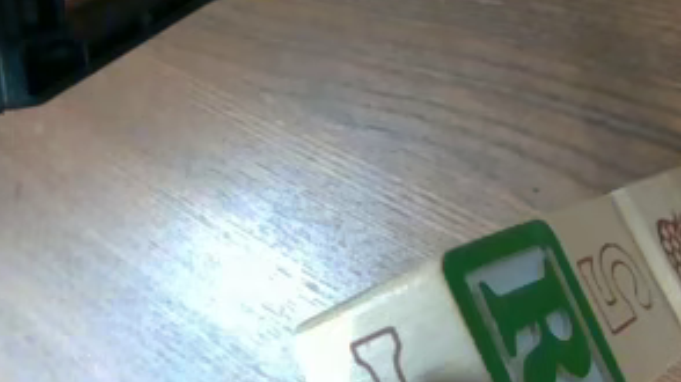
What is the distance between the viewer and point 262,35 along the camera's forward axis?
0.27 meters

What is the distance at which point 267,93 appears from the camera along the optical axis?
27.5 cm

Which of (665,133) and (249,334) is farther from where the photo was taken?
(249,334)

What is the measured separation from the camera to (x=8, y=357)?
1.413ft

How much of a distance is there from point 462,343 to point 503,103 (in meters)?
0.14

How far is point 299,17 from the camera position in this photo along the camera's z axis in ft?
0.85

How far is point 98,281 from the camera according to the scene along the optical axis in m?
0.36

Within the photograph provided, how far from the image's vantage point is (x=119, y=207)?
13.54 inches

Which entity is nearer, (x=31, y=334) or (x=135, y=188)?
(x=135, y=188)

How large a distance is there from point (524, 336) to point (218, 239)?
221mm

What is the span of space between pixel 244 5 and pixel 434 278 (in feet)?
0.69

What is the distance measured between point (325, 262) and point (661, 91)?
0.420 ft

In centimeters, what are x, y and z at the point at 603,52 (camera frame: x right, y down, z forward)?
(6.9, -3.7, 19.4)

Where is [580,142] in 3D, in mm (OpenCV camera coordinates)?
(65, -13, 201)

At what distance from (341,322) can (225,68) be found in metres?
0.21

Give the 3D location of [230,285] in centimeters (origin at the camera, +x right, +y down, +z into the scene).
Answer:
(-4.3, 3.7, 30.0)

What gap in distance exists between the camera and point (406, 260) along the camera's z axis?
0.24m

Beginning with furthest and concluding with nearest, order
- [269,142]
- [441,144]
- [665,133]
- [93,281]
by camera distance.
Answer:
[93,281] > [269,142] > [441,144] > [665,133]

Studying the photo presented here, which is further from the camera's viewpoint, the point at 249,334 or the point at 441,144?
the point at 249,334

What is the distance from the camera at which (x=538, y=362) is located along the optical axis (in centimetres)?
9.1

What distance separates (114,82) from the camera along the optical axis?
1.098 ft

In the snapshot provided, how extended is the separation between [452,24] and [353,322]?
14.6 centimetres

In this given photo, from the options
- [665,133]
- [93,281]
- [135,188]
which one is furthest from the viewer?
[93,281]
